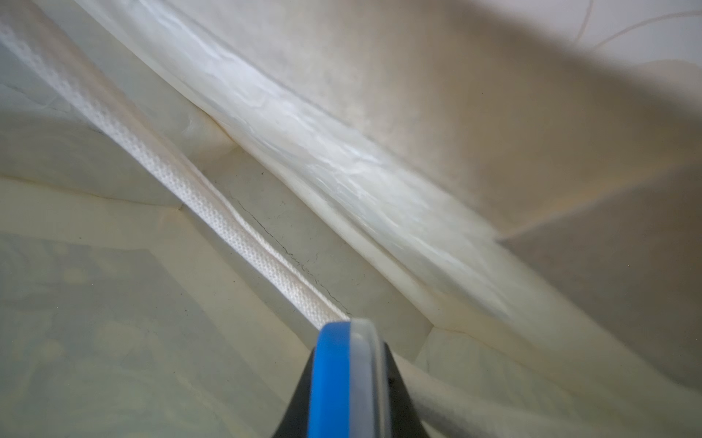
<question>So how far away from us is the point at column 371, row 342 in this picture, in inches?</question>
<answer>~2.5 inches</answer>
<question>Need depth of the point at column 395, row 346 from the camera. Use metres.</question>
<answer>~0.190 metres</answer>
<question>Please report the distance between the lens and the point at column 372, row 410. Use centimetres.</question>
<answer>~5.9 centimetres</answer>
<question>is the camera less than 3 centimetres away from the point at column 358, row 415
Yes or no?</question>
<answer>no</answer>
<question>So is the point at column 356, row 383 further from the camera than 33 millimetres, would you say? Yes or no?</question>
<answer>yes</answer>
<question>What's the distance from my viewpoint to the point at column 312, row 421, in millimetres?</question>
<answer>~59 millimetres</answer>
